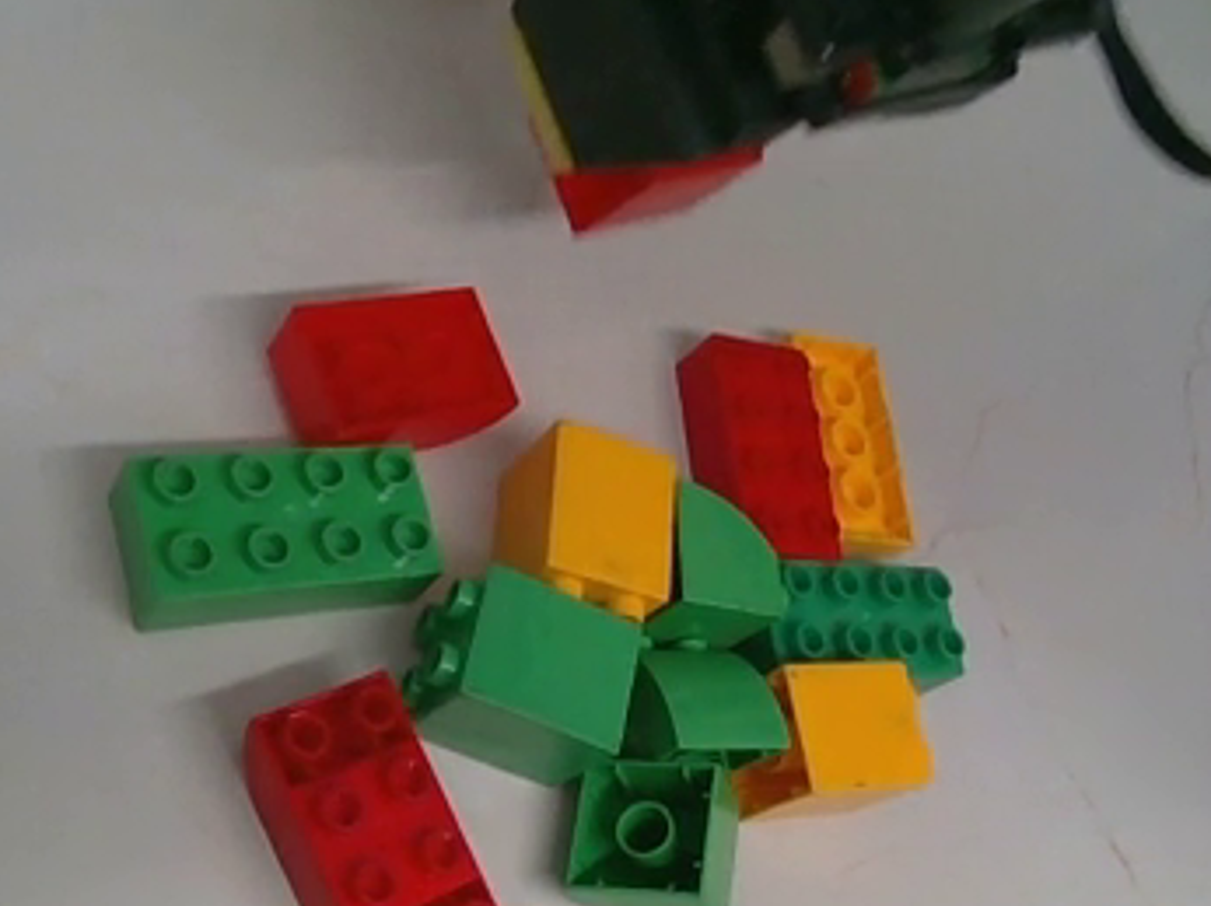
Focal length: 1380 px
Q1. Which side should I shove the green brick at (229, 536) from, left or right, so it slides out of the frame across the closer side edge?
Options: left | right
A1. right

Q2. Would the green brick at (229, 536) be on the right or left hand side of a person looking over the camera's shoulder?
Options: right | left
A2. left

